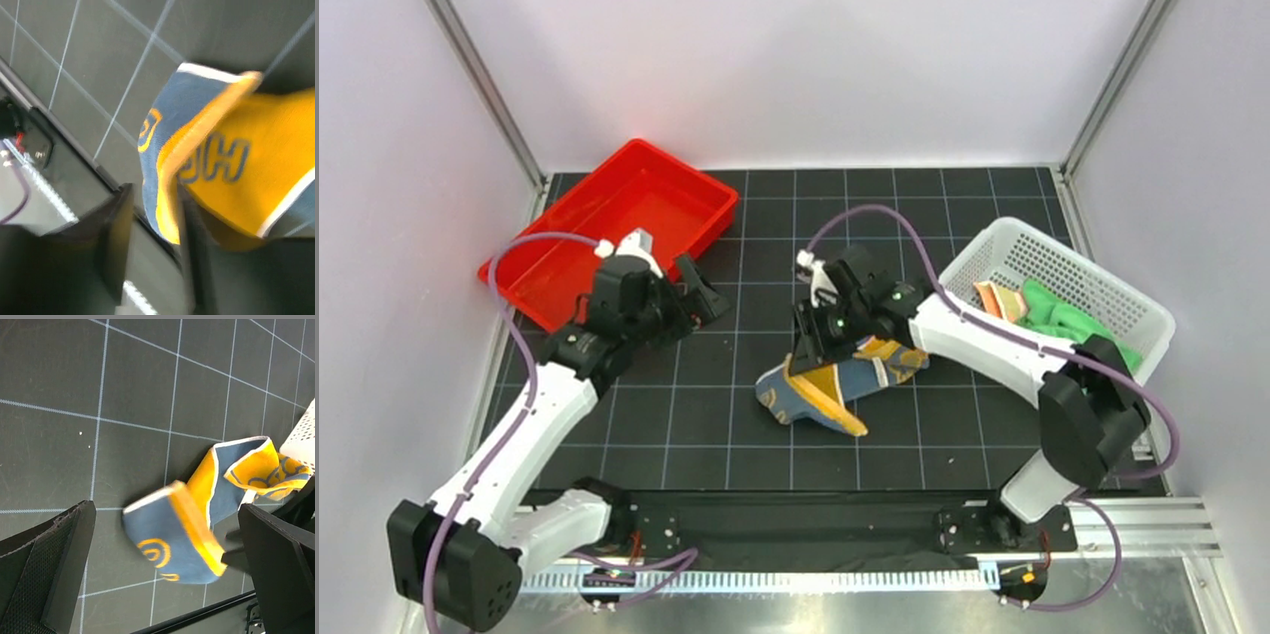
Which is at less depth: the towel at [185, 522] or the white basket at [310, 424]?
the towel
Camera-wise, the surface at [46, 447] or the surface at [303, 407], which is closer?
the surface at [46, 447]
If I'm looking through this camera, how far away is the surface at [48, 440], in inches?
11.1 inches
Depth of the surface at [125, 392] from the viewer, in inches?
12.7 inches
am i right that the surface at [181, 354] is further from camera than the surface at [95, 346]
yes
